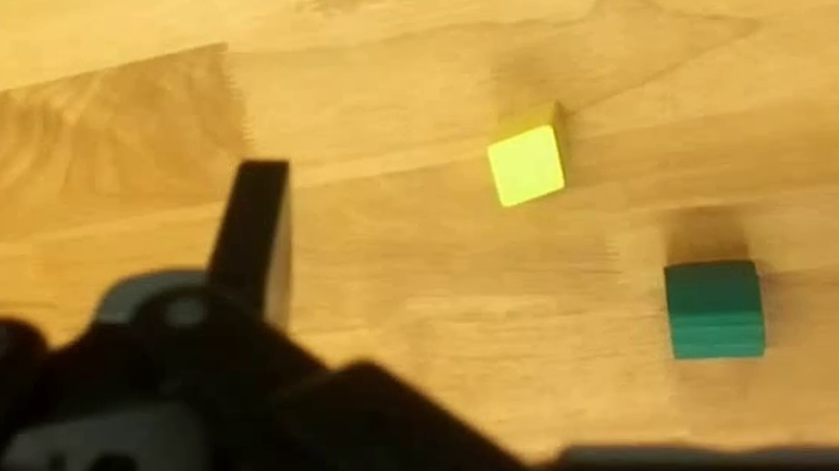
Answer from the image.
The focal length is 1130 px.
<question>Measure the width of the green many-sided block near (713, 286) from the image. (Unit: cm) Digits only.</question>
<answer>3.7</answer>
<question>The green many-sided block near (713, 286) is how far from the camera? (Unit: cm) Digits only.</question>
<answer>47.7</answer>
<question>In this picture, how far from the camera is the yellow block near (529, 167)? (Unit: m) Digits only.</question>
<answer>0.473</answer>
